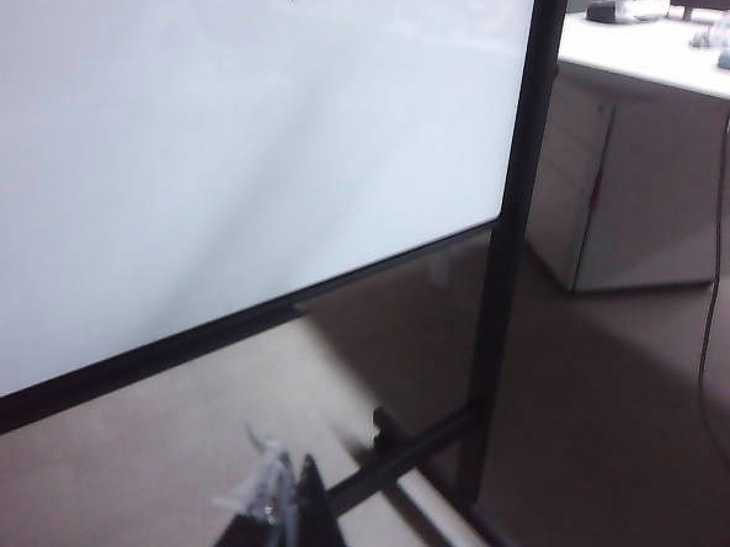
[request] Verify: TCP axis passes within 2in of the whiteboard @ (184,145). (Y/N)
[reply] N
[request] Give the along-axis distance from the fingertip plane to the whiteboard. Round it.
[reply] 14in
